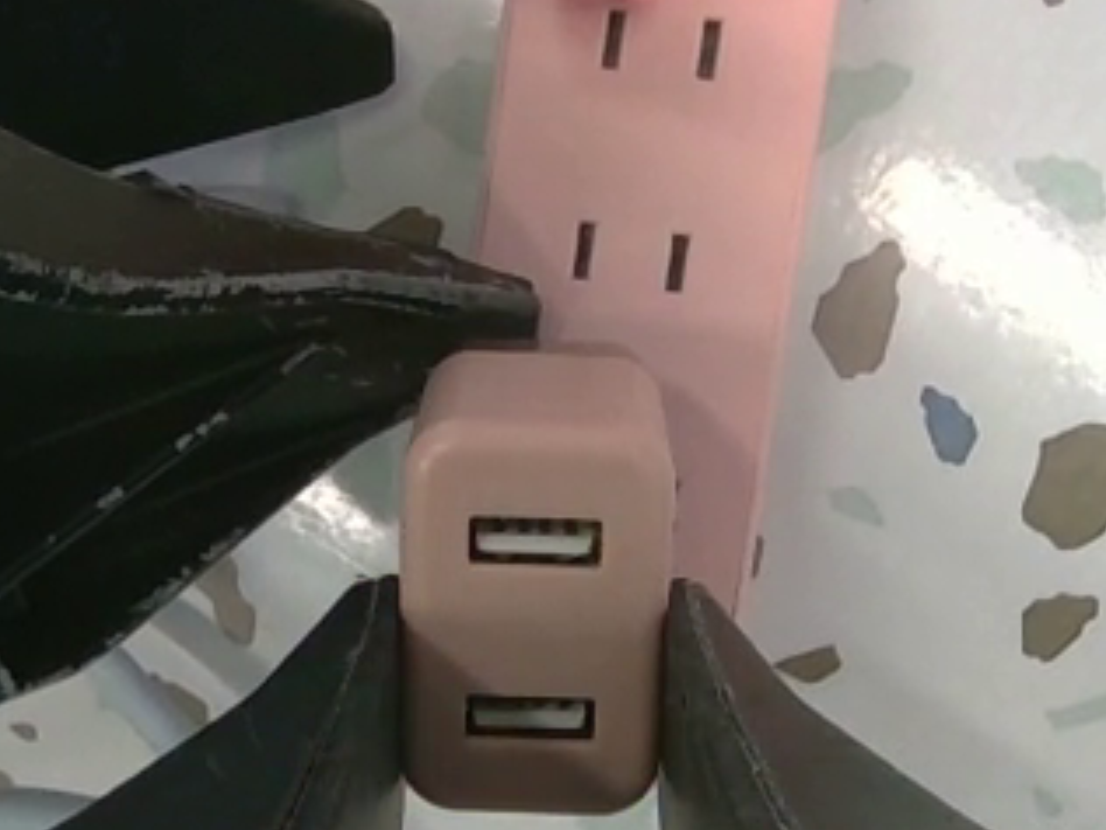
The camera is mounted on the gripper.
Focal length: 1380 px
Query: Suppose the brownish-pink USB charger plug at pixel [530, 590] and the strip at pixel [712, 47] swapped spots. In the image, which side of the strip at pixel [712, 47] would the brownish-pink USB charger plug at pixel [530, 590] then be on: right or left?
Result: right
Query: If your eyes travel down the frame, which of the brownish-pink USB charger plug at pixel [530, 590] or the strip at pixel [712, 47] is the final one they meet?
Result: the brownish-pink USB charger plug
Query: In 'from the camera, the brownish-pink USB charger plug at pixel [530, 590] is on the ___ of the strip at pixel [712, 47]', which option is correct, right or left?
Result: left
